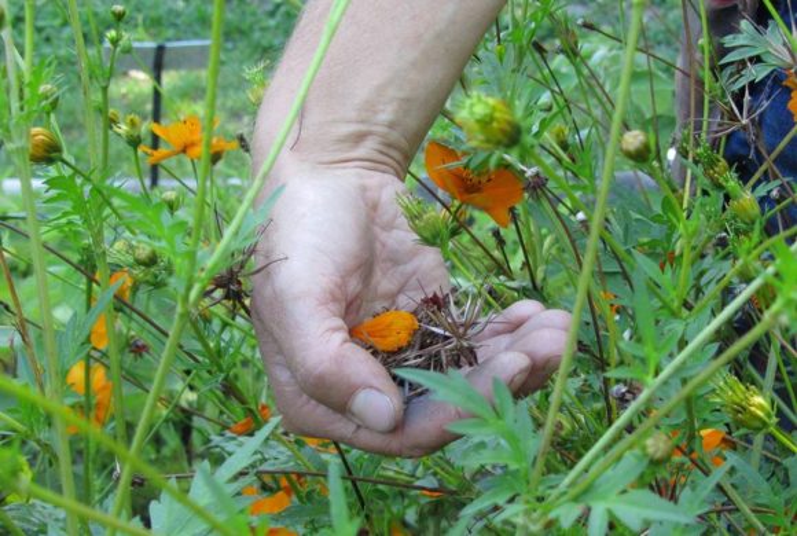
Input: Give me the range from the camera to the orange cosmos flower located at (472, 184). (in centimetres)
Output: The camera is 76.1 cm from the orange cosmos flower located at (472, 184).
Input: dist the point at (569, 447) to the orange cosmos flower located at (472, 184)? (in centimetres)
Output: They're about 12.0 cm apart.
Input: how far between the point at (388, 128) and the point at (540, 345)
(in centimetres)
Output: ~15.5 cm
Input: How far does the camera sit from the point at (569, 447)? (in centimetres)
Output: About 75.8 cm.
Input: How far away from the viewer does the point at (375, 271) sit? (in centimetres)
Output: 80.5 cm, roughly.
Input: What's the distance to the point at (388, 128) from the camera position? (in centimetres)
Output: Roughly 80.0 cm.
Input: the depth at the point at (540, 345)? (in centimetres)
Output: 69.2 cm.
